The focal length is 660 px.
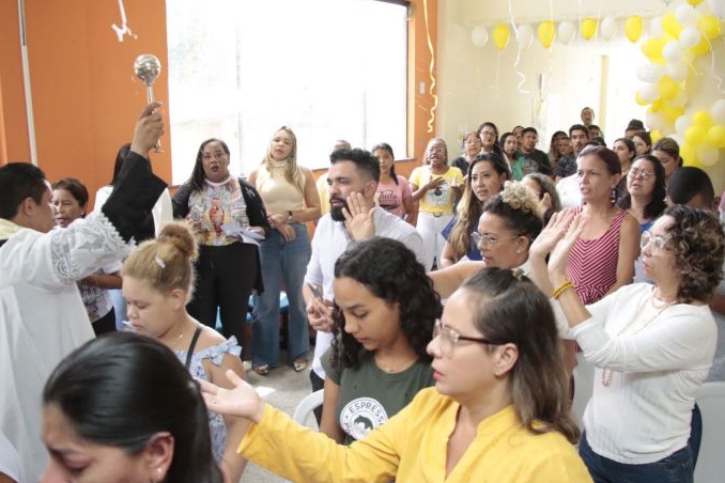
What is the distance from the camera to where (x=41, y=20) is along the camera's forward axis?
13.9 feet

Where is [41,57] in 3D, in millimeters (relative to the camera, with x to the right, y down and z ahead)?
(-2036, -1169, 4242)

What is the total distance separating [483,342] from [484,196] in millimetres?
2201

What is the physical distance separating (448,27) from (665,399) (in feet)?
26.0

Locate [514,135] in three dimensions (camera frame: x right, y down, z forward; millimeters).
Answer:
(1694, -1182, 7358)

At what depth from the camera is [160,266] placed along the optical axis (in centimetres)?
186

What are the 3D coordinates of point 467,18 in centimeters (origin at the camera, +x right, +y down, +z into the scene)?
(144, -305, 910)

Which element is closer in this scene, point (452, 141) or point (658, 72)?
point (658, 72)

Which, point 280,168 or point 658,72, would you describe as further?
point 658,72

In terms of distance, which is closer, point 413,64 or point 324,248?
point 324,248

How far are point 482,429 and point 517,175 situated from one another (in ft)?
19.9

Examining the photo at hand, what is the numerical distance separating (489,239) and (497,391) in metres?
1.15

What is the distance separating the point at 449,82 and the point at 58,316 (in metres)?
7.74

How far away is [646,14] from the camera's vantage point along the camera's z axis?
7956mm

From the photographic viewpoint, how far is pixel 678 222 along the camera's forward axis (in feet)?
6.00

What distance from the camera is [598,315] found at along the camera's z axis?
6.68 ft

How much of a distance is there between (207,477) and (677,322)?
1306 millimetres

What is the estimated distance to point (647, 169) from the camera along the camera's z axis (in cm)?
326

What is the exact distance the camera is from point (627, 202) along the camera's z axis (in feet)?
12.0

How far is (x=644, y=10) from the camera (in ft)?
26.0

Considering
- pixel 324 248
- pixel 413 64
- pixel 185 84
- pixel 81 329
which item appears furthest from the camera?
pixel 413 64

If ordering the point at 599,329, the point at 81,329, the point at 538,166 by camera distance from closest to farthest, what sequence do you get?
1. the point at 599,329
2. the point at 81,329
3. the point at 538,166

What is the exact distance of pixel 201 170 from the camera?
13.2 ft
